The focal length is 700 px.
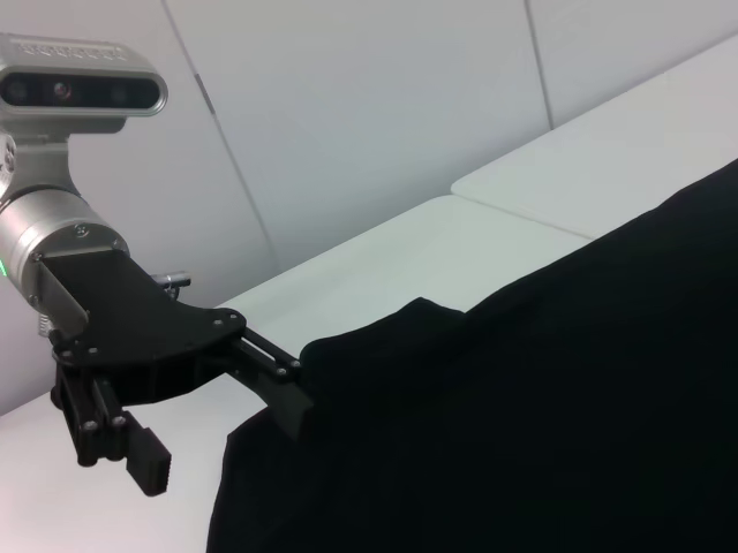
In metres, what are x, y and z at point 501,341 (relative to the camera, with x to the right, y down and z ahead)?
(0.093, 0.047, 0.521)

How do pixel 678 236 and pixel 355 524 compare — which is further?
pixel 678 236

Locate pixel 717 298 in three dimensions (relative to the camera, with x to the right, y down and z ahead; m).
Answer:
(0.231, 0.014, 0.477)

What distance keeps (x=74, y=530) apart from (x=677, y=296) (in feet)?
1.50

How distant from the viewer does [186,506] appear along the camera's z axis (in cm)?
48.1

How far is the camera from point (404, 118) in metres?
0.83

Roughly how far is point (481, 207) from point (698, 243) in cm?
26.1

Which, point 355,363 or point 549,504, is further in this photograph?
point 355,363

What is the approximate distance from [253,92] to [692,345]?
1.728 ft

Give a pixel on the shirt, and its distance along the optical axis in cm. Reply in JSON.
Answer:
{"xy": [554, 403], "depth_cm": 44.5}

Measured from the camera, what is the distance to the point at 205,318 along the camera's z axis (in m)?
0.34

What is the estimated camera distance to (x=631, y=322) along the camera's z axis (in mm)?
487

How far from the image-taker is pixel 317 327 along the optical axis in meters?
0.64

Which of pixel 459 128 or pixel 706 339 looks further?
pixel 459 128

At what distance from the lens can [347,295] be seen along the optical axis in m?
0.68

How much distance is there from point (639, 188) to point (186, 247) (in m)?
0.49

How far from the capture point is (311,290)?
2.361 feet

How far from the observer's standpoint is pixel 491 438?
43.8 cm
